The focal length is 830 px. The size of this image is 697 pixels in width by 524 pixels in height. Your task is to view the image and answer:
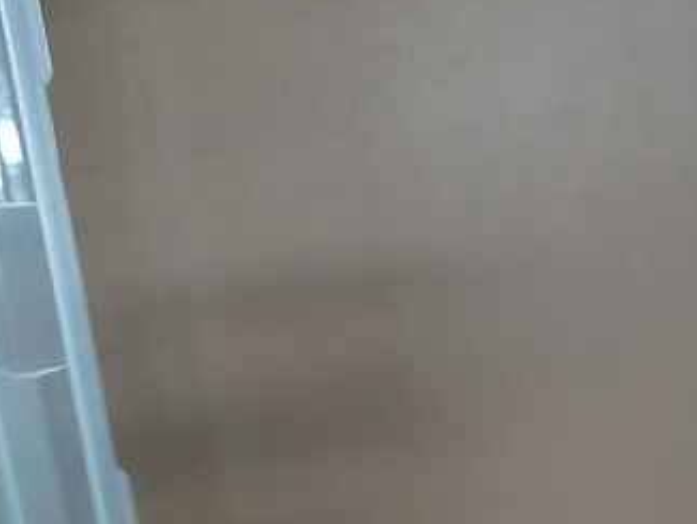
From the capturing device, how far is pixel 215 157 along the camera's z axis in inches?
21.47

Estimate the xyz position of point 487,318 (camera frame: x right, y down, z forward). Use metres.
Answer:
(0.093, 0.038, 0.546)

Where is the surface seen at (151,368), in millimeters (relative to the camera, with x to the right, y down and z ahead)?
(-129, 71, 565)

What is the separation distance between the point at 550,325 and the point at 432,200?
0.375ft

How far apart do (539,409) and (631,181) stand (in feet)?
0.536

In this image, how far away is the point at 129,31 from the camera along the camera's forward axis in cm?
53.8

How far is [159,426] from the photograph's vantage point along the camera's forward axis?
1.864 ft

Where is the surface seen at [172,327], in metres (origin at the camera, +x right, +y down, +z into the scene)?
(-0.114, 0.044, 0.560)

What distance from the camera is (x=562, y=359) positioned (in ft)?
1.791

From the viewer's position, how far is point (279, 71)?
1.757 feet

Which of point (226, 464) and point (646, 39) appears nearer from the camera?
point (646, 39)

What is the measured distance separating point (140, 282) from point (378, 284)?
0.509 feet

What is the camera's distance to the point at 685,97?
516 mm

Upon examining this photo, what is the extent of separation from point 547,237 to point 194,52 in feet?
0.834

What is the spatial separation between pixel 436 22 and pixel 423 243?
140mm

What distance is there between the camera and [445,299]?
0.547 m

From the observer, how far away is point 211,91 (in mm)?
540

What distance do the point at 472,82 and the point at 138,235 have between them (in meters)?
0.237

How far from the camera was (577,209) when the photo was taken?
532 millimetres
